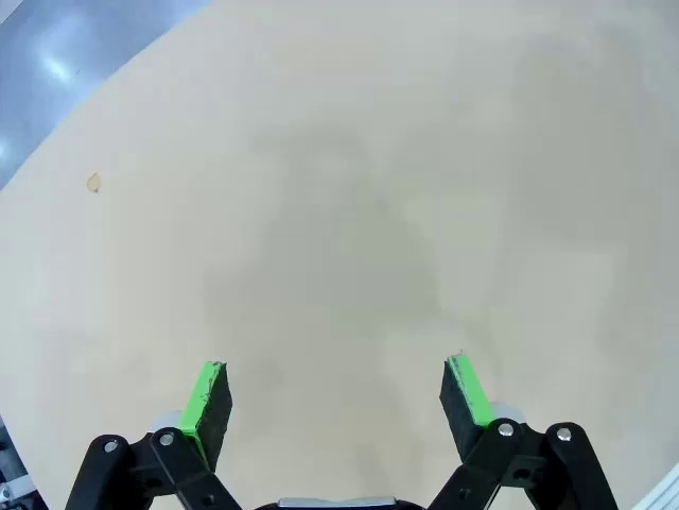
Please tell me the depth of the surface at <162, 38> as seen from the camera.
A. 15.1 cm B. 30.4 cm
B. 30.4 cm
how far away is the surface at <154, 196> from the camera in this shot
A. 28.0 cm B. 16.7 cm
A. 28.0 cm
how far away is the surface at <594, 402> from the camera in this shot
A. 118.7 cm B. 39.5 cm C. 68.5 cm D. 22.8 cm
D. 22.8 cm
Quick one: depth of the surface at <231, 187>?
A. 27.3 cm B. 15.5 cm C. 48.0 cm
A. 27.3 cm
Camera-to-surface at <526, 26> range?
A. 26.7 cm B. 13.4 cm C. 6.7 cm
A. 26.7 cm
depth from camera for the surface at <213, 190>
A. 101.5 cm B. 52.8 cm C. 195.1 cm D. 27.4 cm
D. 27.4 cm
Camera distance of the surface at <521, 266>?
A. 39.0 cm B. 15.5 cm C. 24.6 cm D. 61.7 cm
C. 24.6 cm
